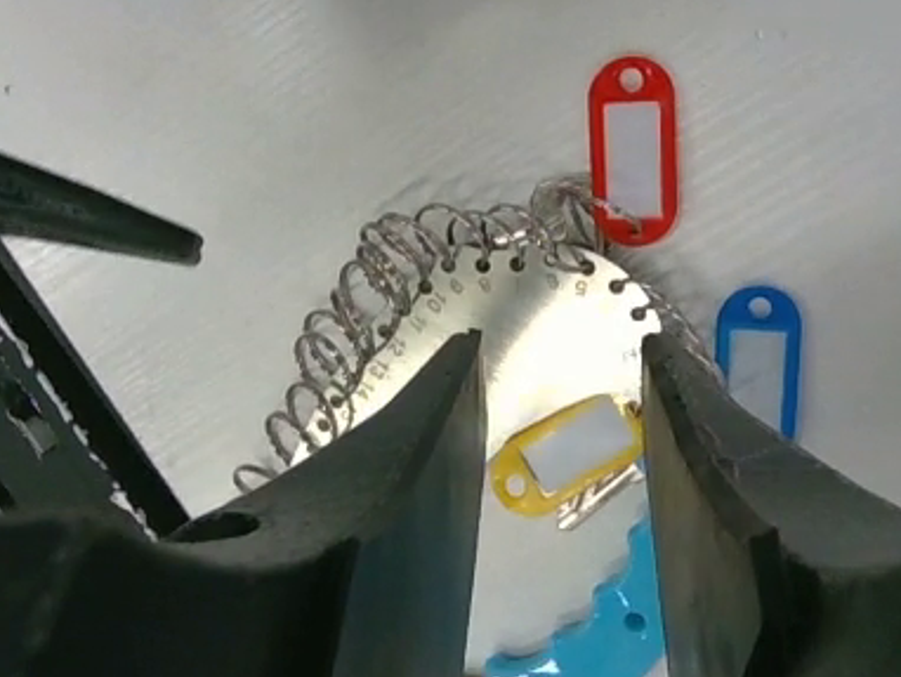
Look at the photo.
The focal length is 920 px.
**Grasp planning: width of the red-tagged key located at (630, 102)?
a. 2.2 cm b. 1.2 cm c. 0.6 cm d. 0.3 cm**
a

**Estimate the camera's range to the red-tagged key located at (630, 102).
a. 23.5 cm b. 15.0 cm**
a

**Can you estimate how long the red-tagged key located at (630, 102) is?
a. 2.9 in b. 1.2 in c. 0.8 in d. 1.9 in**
d

